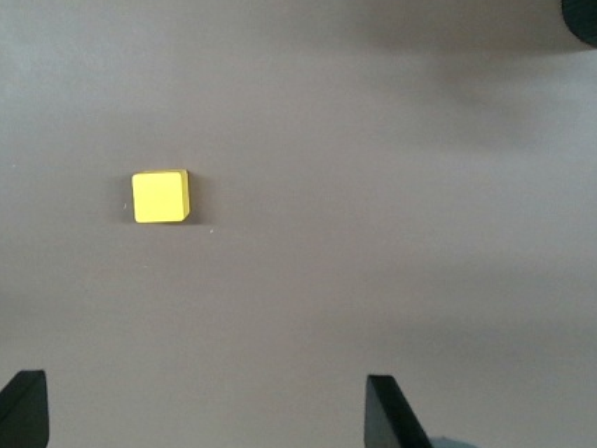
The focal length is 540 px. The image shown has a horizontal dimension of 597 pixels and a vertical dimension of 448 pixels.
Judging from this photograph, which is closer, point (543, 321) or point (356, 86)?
point (356, 86)

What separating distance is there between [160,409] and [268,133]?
339mm

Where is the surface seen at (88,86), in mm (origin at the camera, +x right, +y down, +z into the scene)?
(-225, -148, 556)

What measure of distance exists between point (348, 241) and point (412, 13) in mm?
251

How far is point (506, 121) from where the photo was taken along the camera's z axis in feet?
1.947

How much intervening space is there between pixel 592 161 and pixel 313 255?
316 mm

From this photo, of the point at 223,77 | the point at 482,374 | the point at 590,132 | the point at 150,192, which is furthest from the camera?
the point at 482,374

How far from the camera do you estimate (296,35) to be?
562 mm

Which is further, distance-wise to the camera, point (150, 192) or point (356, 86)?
point (356, 86)

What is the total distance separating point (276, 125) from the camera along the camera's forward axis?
1.894ft

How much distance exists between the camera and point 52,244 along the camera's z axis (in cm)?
58.3

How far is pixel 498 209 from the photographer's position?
2.001ft

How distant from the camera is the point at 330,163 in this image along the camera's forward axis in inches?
23.16

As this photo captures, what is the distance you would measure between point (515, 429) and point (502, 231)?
0.231 m

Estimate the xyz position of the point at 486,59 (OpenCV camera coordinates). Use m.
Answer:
(0.198, -0.174, 0.580)

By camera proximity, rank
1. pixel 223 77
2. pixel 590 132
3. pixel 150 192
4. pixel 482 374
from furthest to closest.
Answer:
pixel 482 374
pixel 590 132
pixel 223 77
pixel 150 192

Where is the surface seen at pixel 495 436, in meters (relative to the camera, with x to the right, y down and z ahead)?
(0.223, 0.242, 0.656)

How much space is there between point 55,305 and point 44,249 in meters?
0.065

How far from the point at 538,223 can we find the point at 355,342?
23.9 cm

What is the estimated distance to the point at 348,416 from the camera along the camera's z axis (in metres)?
0.641

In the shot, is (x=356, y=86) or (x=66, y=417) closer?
(x=356, y=86)

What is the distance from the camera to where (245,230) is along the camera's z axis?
23.44 inches

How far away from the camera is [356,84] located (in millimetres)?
576
